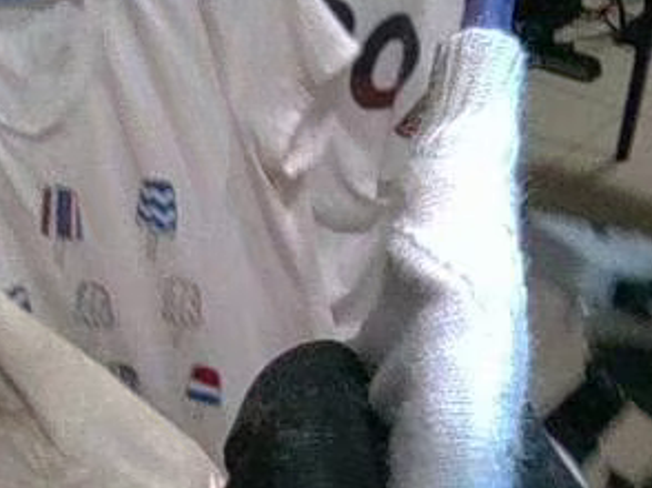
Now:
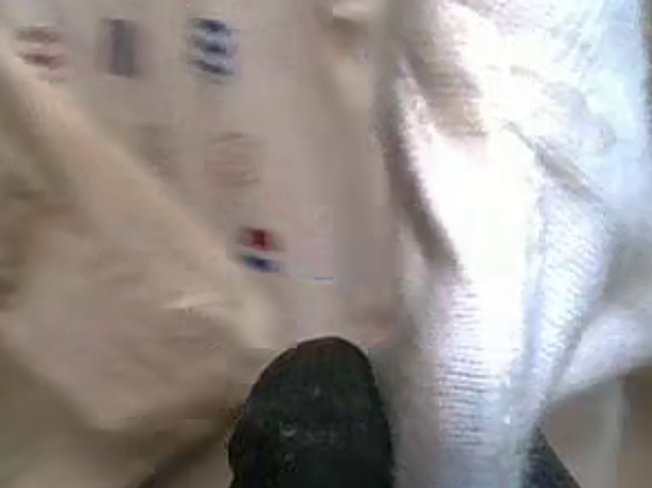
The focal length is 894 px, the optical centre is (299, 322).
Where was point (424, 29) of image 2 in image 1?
moved
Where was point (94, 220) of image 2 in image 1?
[58, 423]
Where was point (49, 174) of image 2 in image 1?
[12, 381]
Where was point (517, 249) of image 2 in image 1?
moved
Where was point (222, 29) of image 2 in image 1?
[169, 188]
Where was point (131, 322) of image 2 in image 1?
out of view
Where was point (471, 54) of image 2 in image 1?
moved
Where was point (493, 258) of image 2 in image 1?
moved
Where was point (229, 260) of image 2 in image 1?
[188, 439]
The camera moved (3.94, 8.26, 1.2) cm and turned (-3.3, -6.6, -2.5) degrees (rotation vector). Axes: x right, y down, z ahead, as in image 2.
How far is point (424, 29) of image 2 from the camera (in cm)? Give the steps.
Match in image 1: it moved, so can't triangulate
Depth by eye ~ 6.4 cm
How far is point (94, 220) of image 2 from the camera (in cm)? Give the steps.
Match in image 1: (58, 423)
Lens distortion: small
Corrected for the turn = (58, 423) rotated by (3.3, 6.6, 2.5) degrees = (163, 361)
Shift in y = 361 - 220 = 141 px
Pixels from centre = 361 - 322 = 39 px
Depth = (focal length * move down - pixels from centre * move ahead) / shift = (894 * 8.26 - 39 * 1.2) / 141 = (7384.44 - 46.8) / 141 = 7337.64 / 141 = 52.0 cm
